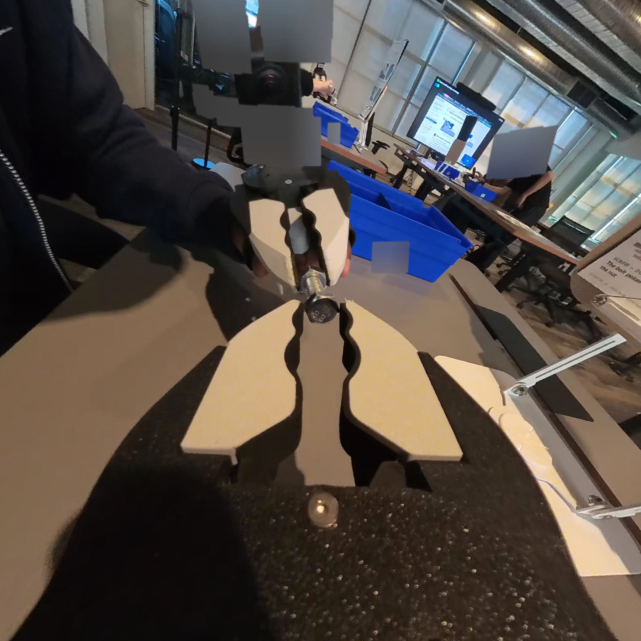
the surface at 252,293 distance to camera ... 32.6cm
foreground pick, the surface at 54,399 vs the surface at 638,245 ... The surface at 54,399
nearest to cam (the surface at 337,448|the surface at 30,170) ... The surface at 337,448
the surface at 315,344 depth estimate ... 30.5cm
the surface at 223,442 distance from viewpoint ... 6.4cm
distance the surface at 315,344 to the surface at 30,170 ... 33.1cm
